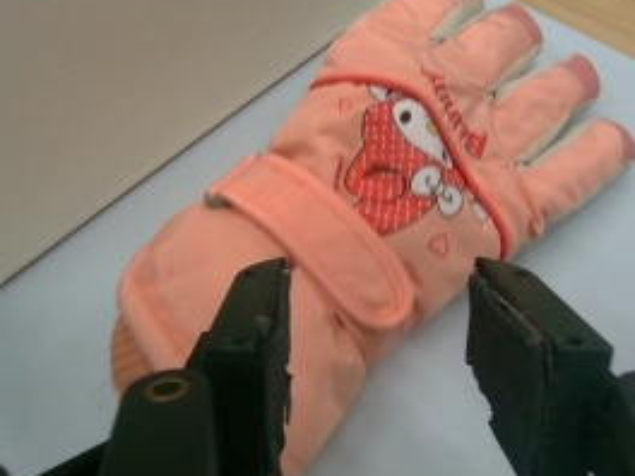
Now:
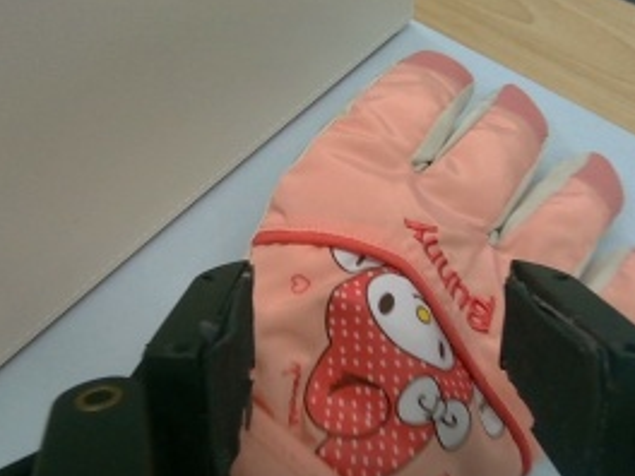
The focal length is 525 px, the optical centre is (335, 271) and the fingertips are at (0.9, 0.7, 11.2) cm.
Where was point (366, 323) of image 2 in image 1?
[390, 128]
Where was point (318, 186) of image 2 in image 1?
[359, 47]
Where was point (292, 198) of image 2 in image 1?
[340, 54]
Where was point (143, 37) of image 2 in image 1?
out of view
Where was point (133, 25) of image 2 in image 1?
out of view
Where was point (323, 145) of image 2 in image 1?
[364, 23]
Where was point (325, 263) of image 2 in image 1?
[363, 94]
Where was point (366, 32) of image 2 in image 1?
out of view
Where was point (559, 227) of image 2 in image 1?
[541, 93]
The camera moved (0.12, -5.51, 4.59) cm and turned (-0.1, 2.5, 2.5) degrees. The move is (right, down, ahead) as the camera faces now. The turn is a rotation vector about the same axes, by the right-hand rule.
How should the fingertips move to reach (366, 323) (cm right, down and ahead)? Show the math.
Match in image 1: (390, 128)
Lens distortion: small
Without the rotation = (390, 128) rotated by (0.1, -2.5, -2.5) degrees = (361, 126)
Disparity in y = 126 - 323 = -197 px
Pixels from centre = 126 - 271 = -145 px
Depth = (focal length × move down - pixels from centre × move ahead) / disparity = (525 × (-5.51) - (-145) × 4.59) / (-197) = (-2892.75 - (-665.55)) / (-197) = -2227.2 / (-197) = 11.3 cm
Right of the camera = (x - centre x) × depth / focal length = (366 - 335) × 11.3 / 525 = 0.7 cm
Down from the camera = (y - centre y) × depth / focal length = (323 - 271) × 11.3 / 525 = 1.1 cm
Offset = (right, down, depth) - fingertips = (0.7, 1.1, 11.3) - (0.9, 0.7, 11.2) = (-0.2, 0.4, 0.1) cm
Would the fingertips close on that exact spot? yes
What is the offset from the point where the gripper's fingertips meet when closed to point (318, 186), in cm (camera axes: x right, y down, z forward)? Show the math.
Match in image 1: (359, 47)
Lens distortion: small
Without the rotation = (359, 47) rotated by (0.1, -2.5, -2.5) degrees = (326, 46)
Disparity in y = 46 - 186 = -140 px
Pixels from centre = 46 - 271 = -225 px
Depth = (focal length × move down - pixels from centre × move ahead) / disparity = (525 × (-5.51) - (-225) × 4.59) / (-140) = (-2892.75 - (-1032.75)) / (-140) = -1860 / (-140) = 13.3 cm
Right of the camera = (x - centre x) × depth / focal length = (318 - 335) × 13.3 / 525 = -0.4 cm
Down from the camera = (y - centre y) × depth / focal length = (186 - 271) × 13.3 / 525 = -2.2 cm
Offset = (right, down, depth) - fingertips = (-0.4, -2.2, 13.3) - (0.9, 0.7, 11.2) = (-1.3, -2.9, 2.1) cm
Would the fingertips close on that exact spot? no
